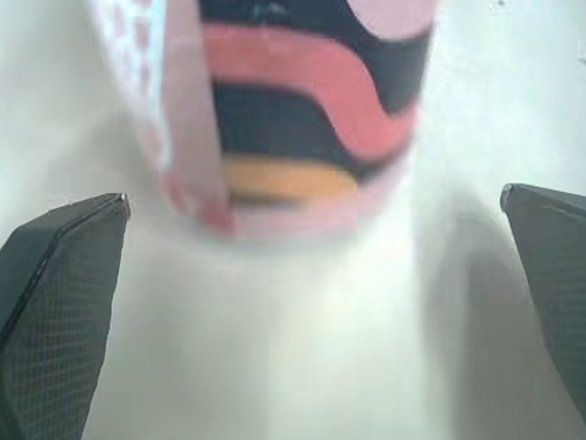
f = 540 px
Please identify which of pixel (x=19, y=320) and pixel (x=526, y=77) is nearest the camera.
pixel (x=19, y=320)
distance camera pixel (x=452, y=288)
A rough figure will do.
10 centimeters
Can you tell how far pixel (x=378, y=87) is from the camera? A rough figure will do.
8 centimeters
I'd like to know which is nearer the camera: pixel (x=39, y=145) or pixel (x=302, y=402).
pixel (x=302, y=402)
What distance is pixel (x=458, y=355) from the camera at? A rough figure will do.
10 centimeters
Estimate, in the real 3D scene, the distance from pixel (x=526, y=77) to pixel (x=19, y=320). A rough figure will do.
12 centimeters
